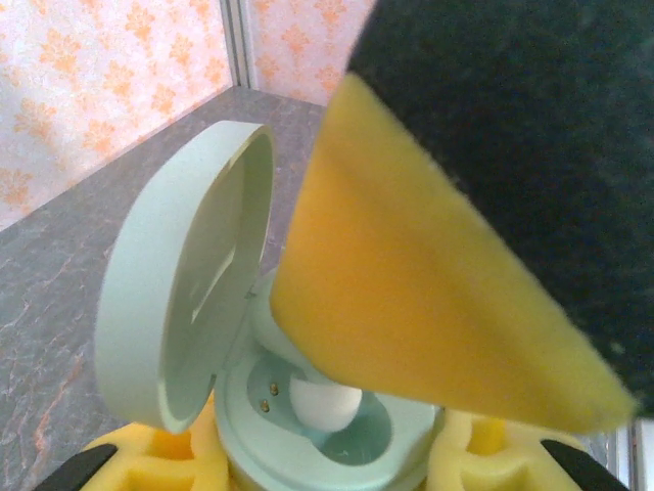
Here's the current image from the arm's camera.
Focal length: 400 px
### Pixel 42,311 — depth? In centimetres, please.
42.6 centimeters

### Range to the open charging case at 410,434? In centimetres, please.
7.0 centimeters

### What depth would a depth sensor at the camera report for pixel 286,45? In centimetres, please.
77.5 centimeters

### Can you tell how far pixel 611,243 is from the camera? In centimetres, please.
2.7 centimeters

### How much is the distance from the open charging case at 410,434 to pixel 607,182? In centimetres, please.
5.8 centimeters

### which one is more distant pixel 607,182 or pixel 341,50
pixel 341,50

